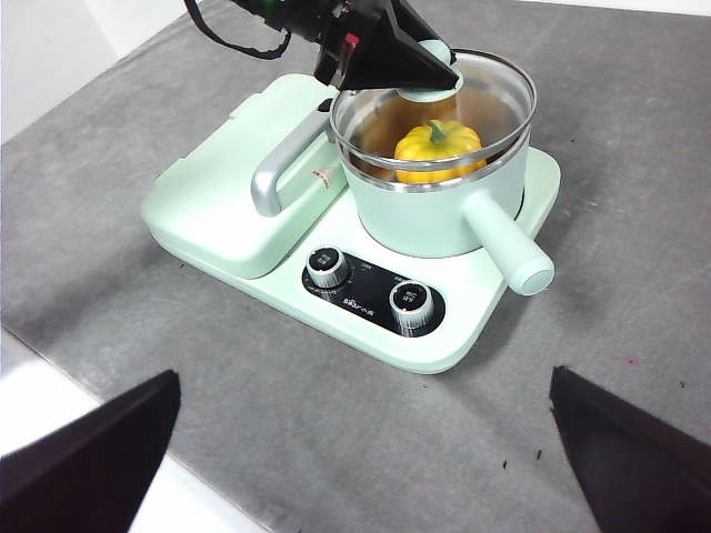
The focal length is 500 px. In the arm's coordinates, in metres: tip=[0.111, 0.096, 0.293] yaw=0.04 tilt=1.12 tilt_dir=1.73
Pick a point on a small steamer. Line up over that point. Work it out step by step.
Small steamer: at (427, 222)
Spot straight below the gripper: below the image
Error right in the image ≈ 0.010 m
Error up in the image ≈ 0.227 m
Image right, in the arm's axes = (cos(yaw), sin(yaw)) = (cos(0.04), sin(0.04)) = (0.999, 0.040)
Image up, in the arm's axes = (-sin(yaw), cos(yaw)) = (-0.040, 0.999)
Move = error right × image right + error up × image up = 0.010 × (0.999, 0.040) + 0.227 × (-0.040, 0.999) = (0.001, 0.227) m
Goal = tip + move = (0.111, 0.096) + (0.001, 0.227) = (0.112, 0.323) m
Distance to move = √(0.001² + 0.227²) = 0.227 m
Lined up before moving (within 0.02 m)? 0.227 ≥ 0.02, so no
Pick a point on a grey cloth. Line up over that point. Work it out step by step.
Grey cloth: at (622, 323)
Spot straight below the gripper: below the image
Error right in the image ≈ 0.154 m
Error up in the image ≈ 0.185 m
Image right, in the arm's axes = (cos(yaw), sin(yaw)) = (cos(0.04), sin(0.04)) = (0.999, 0.040)
Image up, in the arm's axes = (-sin(yaw), cos(yaw)) = (-0.040, 0.999)
Move = error right × image right + error up × image up = 0.154 × (0.999, 0.040) + 0.185 × (-0.040, 0.999) = (0.146, 0.191) m
Goal = tip + move = (0.111, 0.096) + (0.146, 0.191) = (0.257, 0.287) m
Distance to move = √(0.146² + 0.191²) = 0.240 m
Lined up before moving (within 0.02 m)? 0.240 ≥ 0.02, so no
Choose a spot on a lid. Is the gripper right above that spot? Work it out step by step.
Lid: at (490, 83)
Spot straight below the gripper: below the image
Error right in the image ≈ 0.077 m
Error up in the image ≈ 0.330 m
Image right, in the arm's axes = (cos(yaw), sin(yaw)) = (cos(0.04), sin(0.04)) = (0.999, 0.040)
Image up, in the arm's axes = (-sin(yaw), cos(yaw)) = (-0.040, 0.999)
Move = error right × image right + error up × image up = 0.077 × (0.999, 0.040) + 0.330 × (-0.040, 0.999) = (0.064, 0.333) m
Goal = tip + move = (0.111, 0.096) + (0.064, 0.333) = (0.175, 0.429) m
Distance to move = √(0.064² + 0.333²) = 0.339 m
Lined up (within 0.02 m)? 0.339 ≥ 0.02, so no
